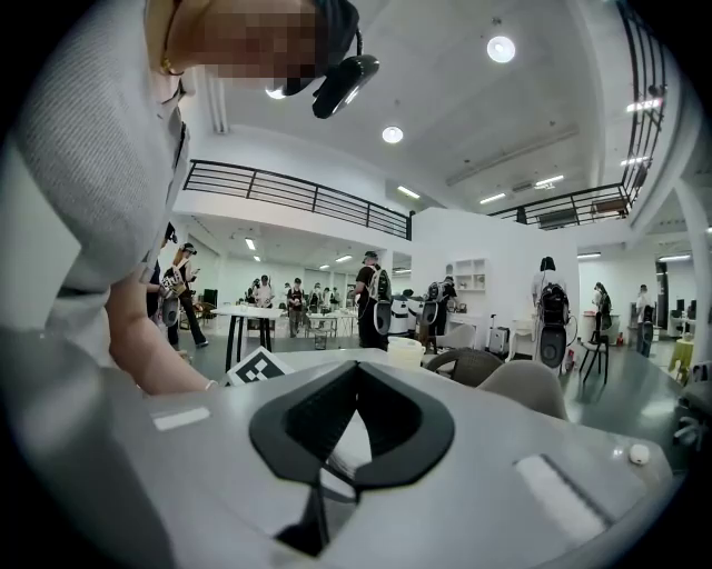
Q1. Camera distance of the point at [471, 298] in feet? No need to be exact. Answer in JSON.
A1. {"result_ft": 10}

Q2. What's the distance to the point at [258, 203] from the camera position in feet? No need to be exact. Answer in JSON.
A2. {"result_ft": 10}

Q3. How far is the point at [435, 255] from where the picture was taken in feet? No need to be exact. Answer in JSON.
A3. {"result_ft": 13}

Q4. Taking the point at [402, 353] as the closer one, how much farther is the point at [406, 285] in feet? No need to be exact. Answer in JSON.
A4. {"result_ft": 24}

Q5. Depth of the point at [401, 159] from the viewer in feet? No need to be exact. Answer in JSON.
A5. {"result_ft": 17}

